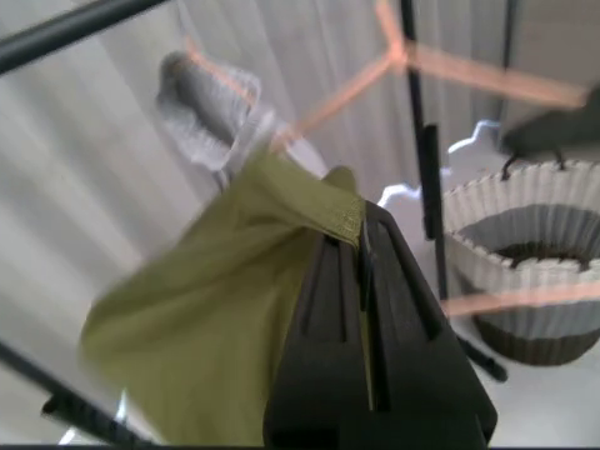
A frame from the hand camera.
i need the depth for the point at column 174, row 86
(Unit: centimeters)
Roughly 50.8 cm.
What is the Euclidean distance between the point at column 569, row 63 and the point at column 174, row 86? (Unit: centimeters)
Roughly 134.0 cm.
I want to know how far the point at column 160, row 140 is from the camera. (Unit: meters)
Roughly 1.101 m.
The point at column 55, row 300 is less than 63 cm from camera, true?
Nope.
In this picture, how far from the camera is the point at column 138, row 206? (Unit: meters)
Roughly 1.157 m.
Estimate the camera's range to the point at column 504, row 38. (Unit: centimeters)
Roughly 162.9 cm.
